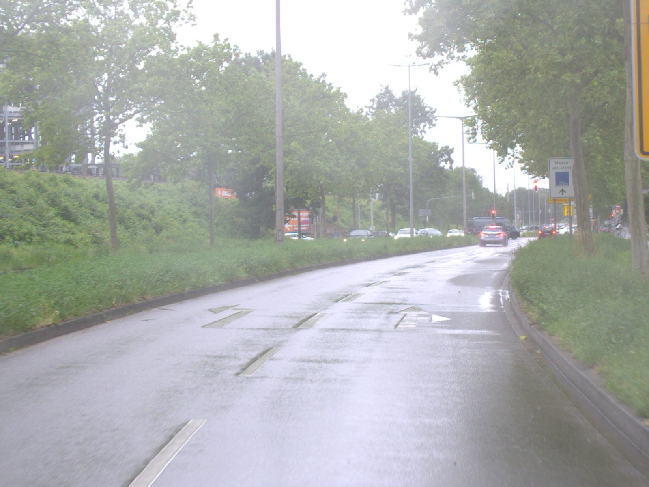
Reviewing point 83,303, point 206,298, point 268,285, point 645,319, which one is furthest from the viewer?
point 268,285

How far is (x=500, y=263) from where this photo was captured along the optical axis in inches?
655

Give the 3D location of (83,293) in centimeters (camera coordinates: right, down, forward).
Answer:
(-331, 68, 1917)

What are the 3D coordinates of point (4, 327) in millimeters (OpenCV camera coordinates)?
(-3567, 928, 15516)

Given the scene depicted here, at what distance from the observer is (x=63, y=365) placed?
14.2 metres

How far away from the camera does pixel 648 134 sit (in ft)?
53.8

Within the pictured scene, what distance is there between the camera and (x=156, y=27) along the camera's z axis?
174 feet

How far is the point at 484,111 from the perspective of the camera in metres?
16.7

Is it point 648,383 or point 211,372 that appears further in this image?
point 211,372

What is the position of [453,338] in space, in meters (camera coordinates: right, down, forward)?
(1.57, 1.14, 16.87)

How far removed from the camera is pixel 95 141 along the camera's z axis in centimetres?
5843

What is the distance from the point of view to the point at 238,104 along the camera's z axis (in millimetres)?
66359

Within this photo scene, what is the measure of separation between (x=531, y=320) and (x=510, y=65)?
499cm

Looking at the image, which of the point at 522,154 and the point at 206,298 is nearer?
the point at 522,154

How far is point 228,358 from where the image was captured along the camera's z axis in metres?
14.7

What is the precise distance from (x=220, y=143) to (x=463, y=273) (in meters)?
50.8

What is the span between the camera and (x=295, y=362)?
48.3ft

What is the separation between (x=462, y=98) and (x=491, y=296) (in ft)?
7.85

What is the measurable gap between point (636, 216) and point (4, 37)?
28.0 m

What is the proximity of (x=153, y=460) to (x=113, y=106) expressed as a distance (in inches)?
1814

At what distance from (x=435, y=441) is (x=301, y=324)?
9.46m

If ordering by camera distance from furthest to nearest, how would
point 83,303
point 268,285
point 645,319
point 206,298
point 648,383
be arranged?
point 268,285 → point 206,298 → point 83,303 → point 645,319 → point 648,383
